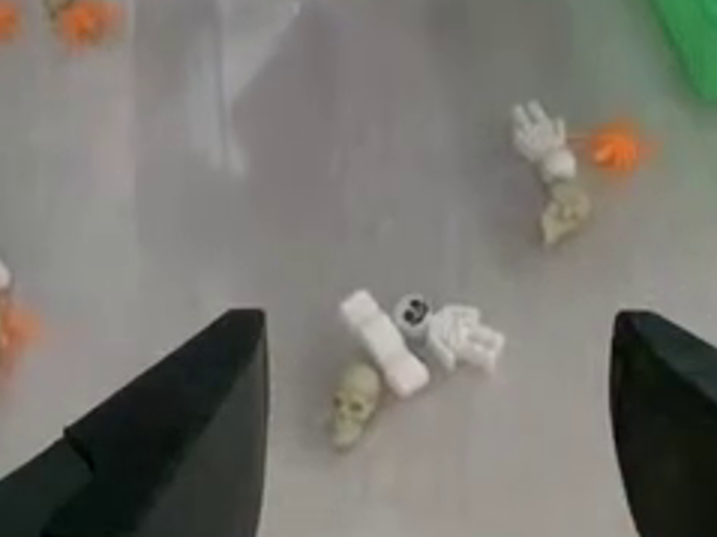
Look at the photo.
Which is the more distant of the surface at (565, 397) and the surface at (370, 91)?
the surface at (370, 91)

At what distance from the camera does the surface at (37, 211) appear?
35.9 cm

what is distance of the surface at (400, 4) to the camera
39.4 cm

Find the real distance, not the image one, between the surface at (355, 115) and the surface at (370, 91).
1.2 cm

